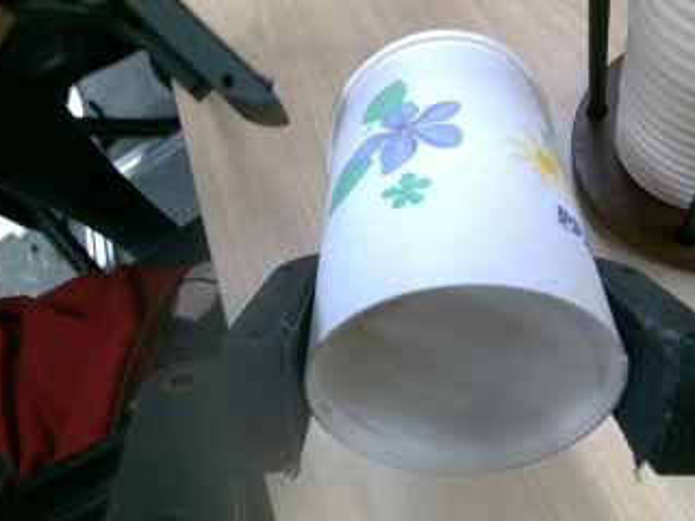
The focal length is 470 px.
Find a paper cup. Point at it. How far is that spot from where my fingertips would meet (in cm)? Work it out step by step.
Where the fingertips would meet: pixel (446, 287), depth ≈ 11.2 cm
Paper cup: pixel (465, 372), depth ≈ 6.8 cm
Forward = object depth − fingertip depth = 6.8 − 11.2 = -4.4 cm
Right of the fingertips ≈ -0.1 cm
Down from the fingertips ≈ 1.0 cm
Distance = √(forward² + right² + down²) = √((-4.4)² + (-0.1)² + 1.0²) = 4.5 cm
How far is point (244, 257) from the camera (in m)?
0.247
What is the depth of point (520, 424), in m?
0.074
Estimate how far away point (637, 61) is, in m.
0.139
